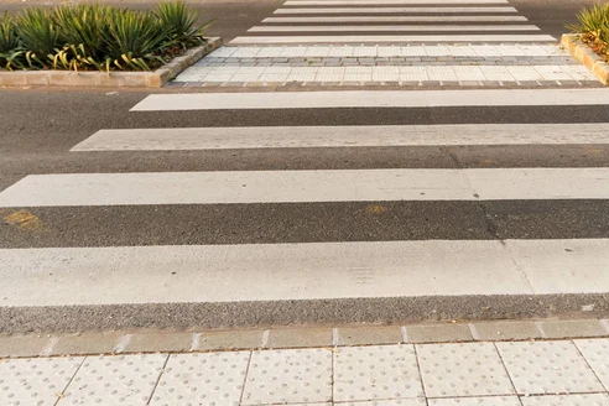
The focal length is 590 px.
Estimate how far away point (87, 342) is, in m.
3.273
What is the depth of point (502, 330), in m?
3.377
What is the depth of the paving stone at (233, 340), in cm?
329.7
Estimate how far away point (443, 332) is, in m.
3.346
